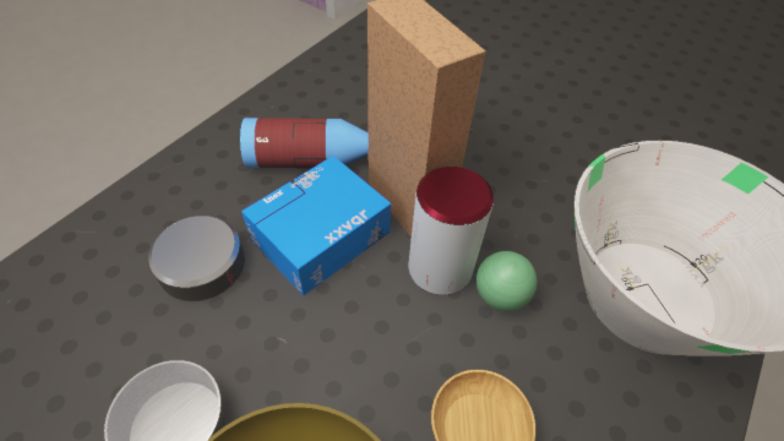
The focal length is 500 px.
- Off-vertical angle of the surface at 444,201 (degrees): 90 deg
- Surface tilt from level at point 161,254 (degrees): 0 deg
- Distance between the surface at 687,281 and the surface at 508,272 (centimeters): 21 centimeters
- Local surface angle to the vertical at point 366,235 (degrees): 0 deg
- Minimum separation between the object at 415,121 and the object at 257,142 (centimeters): 1 centimeter
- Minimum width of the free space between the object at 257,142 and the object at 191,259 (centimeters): 8 centimeters
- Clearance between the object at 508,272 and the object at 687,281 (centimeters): 4 centimeters
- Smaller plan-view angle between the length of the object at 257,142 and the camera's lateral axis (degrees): 1 deg
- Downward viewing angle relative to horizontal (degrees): 52 deg
